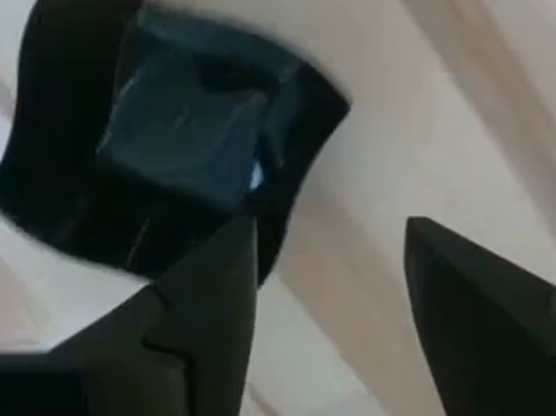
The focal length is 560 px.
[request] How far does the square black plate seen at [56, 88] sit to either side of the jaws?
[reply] 7.9cm left.
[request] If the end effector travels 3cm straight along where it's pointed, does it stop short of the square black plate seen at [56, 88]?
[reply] Yes.
